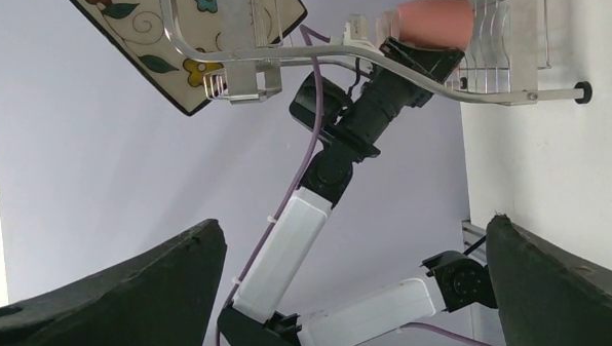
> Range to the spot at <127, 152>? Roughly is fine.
About 0.92 metres from the camera.
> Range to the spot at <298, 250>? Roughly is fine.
About 0.56 metres from the camera.
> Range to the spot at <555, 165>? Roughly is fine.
About 0.51 metres from the camera.
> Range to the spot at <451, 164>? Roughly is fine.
About 0.90 metres from the camera.
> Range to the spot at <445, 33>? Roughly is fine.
About 0.55 metres from the camera.
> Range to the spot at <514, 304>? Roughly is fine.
About 0.11 metres from the camera.
